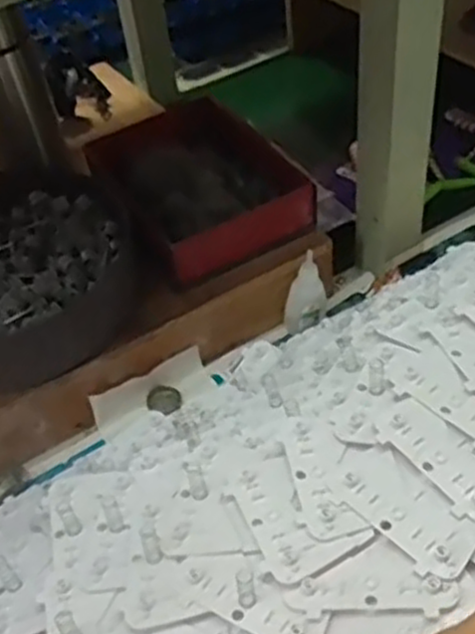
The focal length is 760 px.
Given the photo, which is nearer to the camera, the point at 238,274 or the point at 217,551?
the point at 217,551

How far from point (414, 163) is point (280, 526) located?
338 mm

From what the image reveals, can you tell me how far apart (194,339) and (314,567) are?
0.902 feet

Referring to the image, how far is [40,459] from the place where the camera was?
57.8cm

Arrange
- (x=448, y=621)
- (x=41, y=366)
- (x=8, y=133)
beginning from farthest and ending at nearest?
(x=8, y=133)
(x=41, y=366)
(x=448, y=621)

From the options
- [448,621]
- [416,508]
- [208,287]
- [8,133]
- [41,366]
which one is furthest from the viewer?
[8,133]

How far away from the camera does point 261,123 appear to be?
1.037 metres

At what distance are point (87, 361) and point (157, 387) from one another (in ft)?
0.218

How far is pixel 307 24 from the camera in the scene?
100.4cm

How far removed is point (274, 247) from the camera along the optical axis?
0.629m

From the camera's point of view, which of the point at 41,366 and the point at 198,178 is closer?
the point at 41,366

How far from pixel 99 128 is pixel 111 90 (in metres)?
0.065

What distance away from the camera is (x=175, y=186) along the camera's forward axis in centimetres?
63.8

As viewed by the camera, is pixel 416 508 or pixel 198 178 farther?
pixel 198 178

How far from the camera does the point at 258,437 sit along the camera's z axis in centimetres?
46.2

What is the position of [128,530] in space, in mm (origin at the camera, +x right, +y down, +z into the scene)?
(-62, 121, 424)

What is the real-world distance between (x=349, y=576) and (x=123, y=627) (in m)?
0.118

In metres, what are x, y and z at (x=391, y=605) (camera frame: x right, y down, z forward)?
(0.076, 0.141, 0.363)

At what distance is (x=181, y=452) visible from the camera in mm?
467

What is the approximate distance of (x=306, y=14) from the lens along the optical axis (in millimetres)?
994

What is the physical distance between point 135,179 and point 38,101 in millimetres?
116

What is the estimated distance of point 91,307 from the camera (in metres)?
0.577

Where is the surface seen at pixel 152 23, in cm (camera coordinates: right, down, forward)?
(-9.7, -33.2, 91.0)
